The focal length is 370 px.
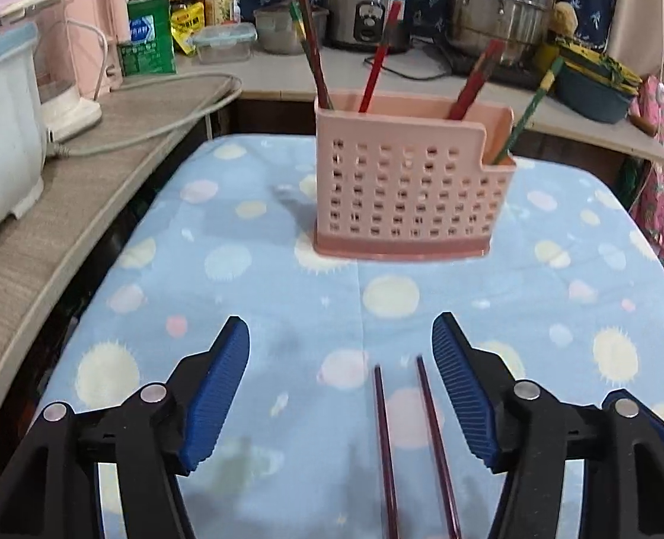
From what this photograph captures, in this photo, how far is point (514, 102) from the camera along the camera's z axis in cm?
63.4

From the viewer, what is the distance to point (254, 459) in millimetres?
221

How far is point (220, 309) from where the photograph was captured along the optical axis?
305 millimetres

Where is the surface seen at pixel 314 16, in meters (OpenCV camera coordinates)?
(-0.044, -0.583, 0.699)

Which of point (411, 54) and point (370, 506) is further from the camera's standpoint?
point (411, 54)

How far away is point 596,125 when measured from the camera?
24.62 inches

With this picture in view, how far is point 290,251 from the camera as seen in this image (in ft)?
1.177

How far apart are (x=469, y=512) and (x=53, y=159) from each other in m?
0.569

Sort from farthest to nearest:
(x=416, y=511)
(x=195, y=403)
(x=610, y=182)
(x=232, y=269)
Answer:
(x=610, y=182), (x=232, y=269), (x=416, y=511), (x=195, y=403)

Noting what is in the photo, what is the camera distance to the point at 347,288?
327 mm

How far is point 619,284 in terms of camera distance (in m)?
0.327

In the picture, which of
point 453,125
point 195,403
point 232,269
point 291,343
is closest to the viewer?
point 195,403

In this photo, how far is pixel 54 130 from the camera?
36.2 cm

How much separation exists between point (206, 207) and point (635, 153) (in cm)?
85.1

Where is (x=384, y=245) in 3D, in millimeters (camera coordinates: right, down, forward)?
(50, -23, 344)

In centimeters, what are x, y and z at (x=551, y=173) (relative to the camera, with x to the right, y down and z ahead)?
(35.3, -14.5, 49.3)

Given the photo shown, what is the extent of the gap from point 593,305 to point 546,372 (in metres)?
0.110

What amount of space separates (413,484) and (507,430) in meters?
0.179

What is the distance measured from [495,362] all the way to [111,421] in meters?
0.099

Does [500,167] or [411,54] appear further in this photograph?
[411,54]

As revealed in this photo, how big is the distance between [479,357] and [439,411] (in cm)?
17.8

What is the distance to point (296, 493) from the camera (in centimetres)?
20.7

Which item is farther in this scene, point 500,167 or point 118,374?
point 500,167
